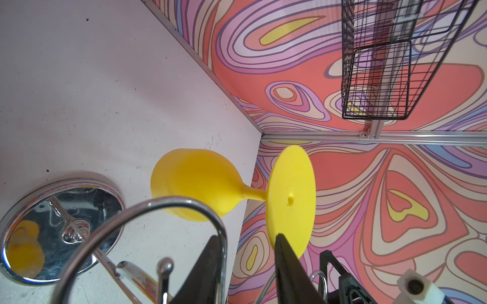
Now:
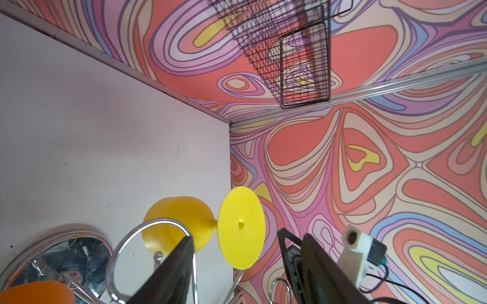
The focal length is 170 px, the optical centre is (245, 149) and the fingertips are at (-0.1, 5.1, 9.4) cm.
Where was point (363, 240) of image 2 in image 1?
[433, 294]
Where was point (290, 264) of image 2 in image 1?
[344, 296]
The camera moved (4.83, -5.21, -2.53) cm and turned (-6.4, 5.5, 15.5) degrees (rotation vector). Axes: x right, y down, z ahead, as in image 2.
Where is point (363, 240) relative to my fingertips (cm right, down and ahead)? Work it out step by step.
Match in image 1: (433, 294)
Lens distortion: small
Corrected for the turn = (433, 294) rotated by (6.4, -5.5, -15.5) degrees = (414, 209)
Shift in x = 414 − 363 = 51 px
Pixels from centre = 414 − 245 = 169 px
Depth = (focal length × move right − pixels from centre × move ahead) ÷ shift = (170 × 4.83 − 169 × (-2.53)) ÷ 51 = (821.1 − (-427.57)) ÷ 51 = 1248.67 ÷ 51 = 24.5 cm
Right of the camera ≈ 17.1 cm
Down from the camera ≈ 12.2 cm
Offset = (right, down, depth) − fingertips = (17.1, 12.2, 24.5) − (-0.1, 5.1, 9.4) = (17.2, 7.1, 15.1) cm
Between the fingers? no
